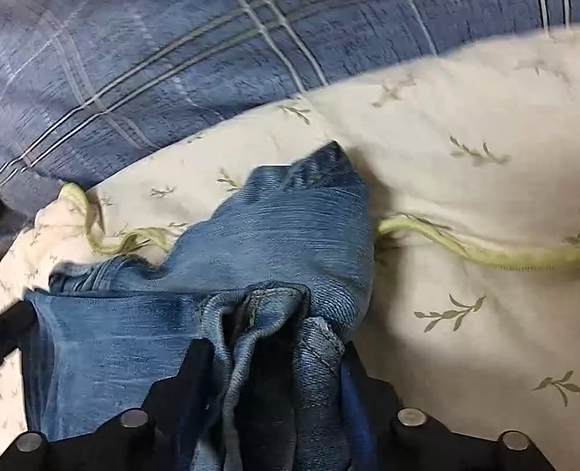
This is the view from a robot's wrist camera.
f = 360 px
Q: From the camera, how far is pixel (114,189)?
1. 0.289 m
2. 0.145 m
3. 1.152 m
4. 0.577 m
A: 1
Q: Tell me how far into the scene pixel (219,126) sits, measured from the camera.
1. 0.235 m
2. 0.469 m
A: 1
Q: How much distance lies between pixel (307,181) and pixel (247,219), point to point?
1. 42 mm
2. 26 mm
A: 2
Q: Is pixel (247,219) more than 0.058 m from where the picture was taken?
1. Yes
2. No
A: 1
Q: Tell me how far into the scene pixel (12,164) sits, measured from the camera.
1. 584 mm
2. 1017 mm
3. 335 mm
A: 3
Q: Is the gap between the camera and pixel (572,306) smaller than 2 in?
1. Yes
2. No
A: 2
